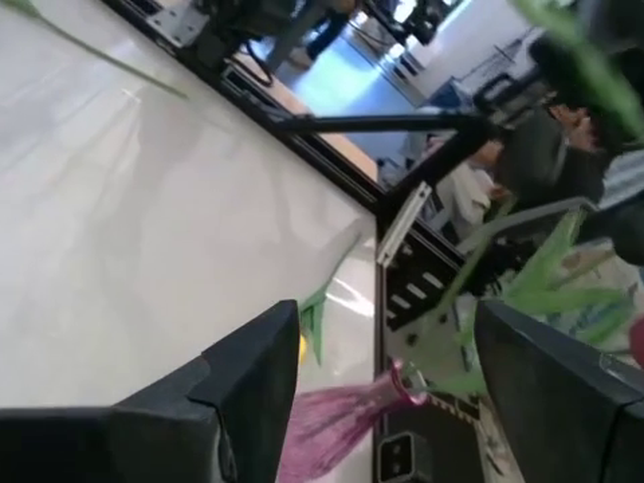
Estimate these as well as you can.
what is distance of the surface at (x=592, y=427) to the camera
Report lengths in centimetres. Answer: 6.1 centimetres
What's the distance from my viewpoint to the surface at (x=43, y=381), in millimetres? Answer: 294 millimetres
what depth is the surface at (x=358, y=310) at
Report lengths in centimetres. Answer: 57.0 centimetres
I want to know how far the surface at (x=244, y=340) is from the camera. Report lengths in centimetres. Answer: 8.3 centimetres
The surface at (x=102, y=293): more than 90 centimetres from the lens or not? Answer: no
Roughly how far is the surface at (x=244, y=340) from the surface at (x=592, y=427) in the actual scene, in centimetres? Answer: 5.9 centimetres
